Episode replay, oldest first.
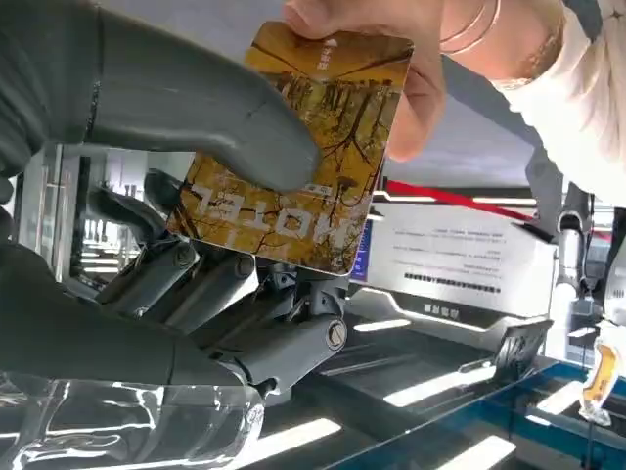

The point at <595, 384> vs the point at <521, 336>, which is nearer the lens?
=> The point at <595, 384>
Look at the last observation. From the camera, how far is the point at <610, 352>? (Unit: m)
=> Roughly 1.55 m
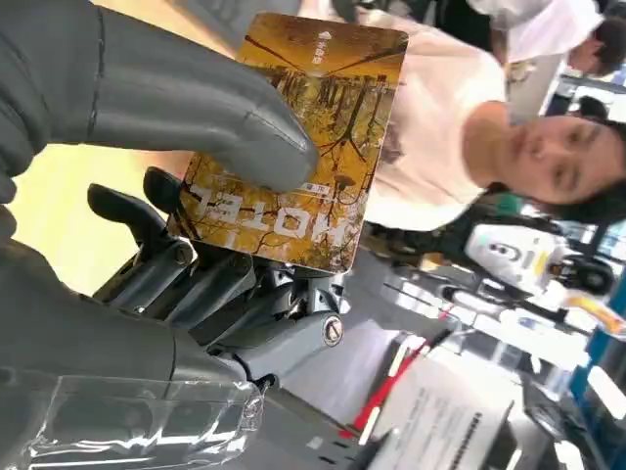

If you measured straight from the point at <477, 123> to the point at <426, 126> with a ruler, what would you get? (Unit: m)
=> Roughly 0.09 m
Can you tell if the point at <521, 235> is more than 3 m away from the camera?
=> Nope
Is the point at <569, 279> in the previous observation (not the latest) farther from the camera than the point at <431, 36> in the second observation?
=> Yep
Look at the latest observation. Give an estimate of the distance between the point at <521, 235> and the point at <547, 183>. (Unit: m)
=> Roughly 1.29 m
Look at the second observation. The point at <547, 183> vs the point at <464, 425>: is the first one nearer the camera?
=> Yep
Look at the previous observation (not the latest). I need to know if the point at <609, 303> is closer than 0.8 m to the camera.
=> Nope
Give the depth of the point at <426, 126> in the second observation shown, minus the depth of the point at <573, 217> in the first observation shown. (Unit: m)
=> -0.95 m
